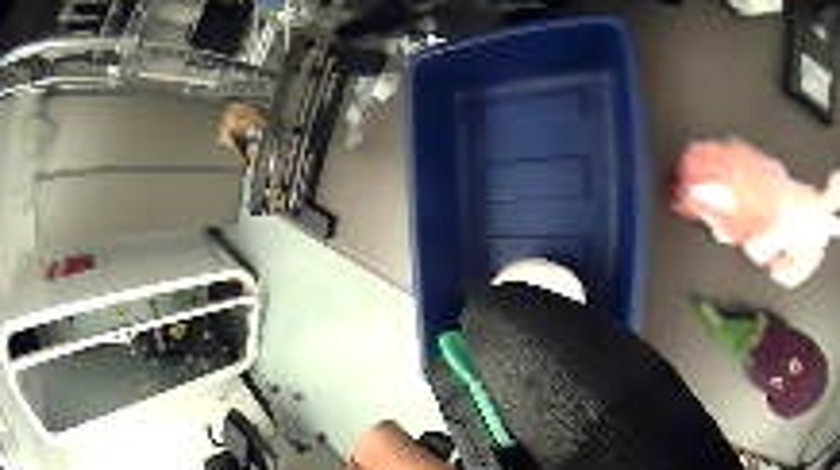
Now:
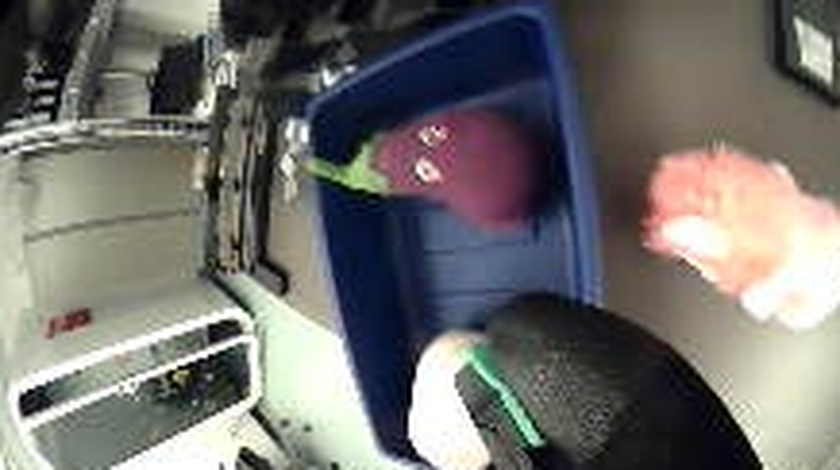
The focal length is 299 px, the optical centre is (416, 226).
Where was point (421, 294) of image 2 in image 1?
[480, 236]
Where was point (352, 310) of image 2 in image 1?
[425, 240]
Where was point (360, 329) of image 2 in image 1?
[429, 259]
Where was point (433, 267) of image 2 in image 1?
[493, 214]
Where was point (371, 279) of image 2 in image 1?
[441, 218]
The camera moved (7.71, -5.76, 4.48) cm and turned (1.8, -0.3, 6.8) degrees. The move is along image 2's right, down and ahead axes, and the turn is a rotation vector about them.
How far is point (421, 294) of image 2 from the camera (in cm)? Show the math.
In image 1: (480, 236)
Lens distortion: small
Corrected for the turn = (480, 236) rotated by (-1.8, 0.3, -6.8) degrees = (483, 238)
Disparity in x = 483 − 421 = 62 px
Pixels from centre = 483 − 416 = 67 px
Depth = (focal length × move right − pixels from centre × move ahead) / disparity = (299 × 7.71 − 67 × 4.48) / 62 = (2305.29 − 300.16) / 62 = 2005.13 / 62 = 32.3 cm
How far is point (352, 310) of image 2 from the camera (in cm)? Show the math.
In image 1: (425, 240)
Lens distortion: small
Corrected for the turn = (425, 240) rotated by (-1.8, 0.3, -6.8) degrees = (429, 248)
Disparity in x = 429 − 352 = 77 px
Pixels from centre = 429 − 416 = 13 px
Depth = (focal length × move right − pixels from centre × move ahead) / disparity = (299 × 7.71 − 13 × 4.48) / 77 = (2305.29 − 58.24) / 77 = 2247.05 / 77 = 29.2 cm
